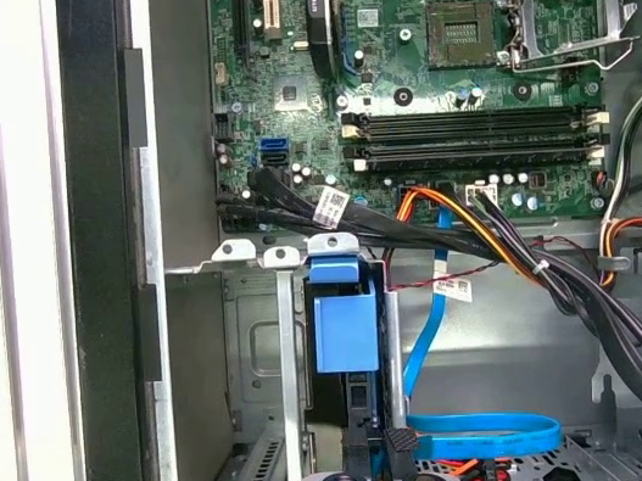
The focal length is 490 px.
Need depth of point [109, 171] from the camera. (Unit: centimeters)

About 15.6 centimeters

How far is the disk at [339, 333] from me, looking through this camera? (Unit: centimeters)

About 16.6 centimeters

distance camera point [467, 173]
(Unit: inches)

About 11.7 inches

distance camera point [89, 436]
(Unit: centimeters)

About 15.3 centimeters

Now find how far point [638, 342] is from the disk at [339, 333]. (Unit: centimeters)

About 15.5 centimeters

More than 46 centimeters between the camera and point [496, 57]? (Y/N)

N

